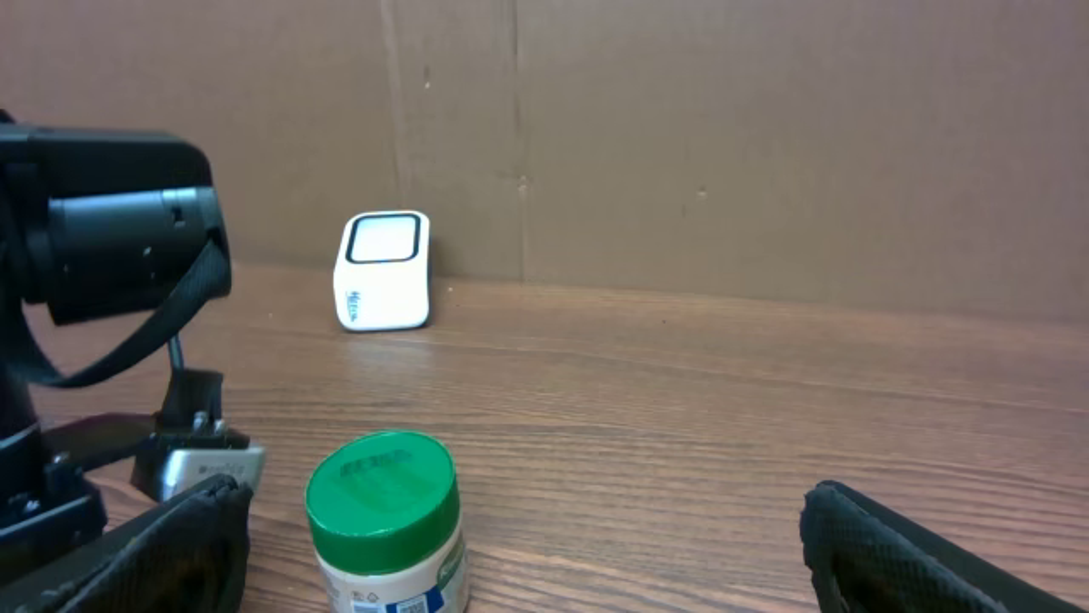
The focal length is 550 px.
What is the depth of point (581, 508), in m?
0.338
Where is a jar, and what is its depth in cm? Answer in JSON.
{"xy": [383, 521], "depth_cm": 22.4}
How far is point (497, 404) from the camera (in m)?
0.437
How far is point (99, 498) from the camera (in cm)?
19.3
